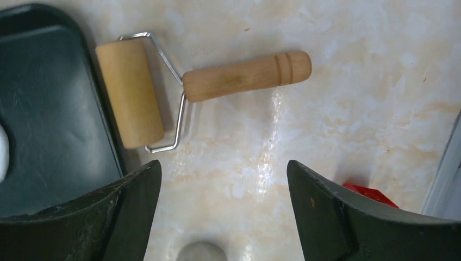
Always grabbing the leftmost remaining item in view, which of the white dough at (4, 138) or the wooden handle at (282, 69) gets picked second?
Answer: the wooden handle
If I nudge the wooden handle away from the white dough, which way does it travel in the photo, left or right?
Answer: right
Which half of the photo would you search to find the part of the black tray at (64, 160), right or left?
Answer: left
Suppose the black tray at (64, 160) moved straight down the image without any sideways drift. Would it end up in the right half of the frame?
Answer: no
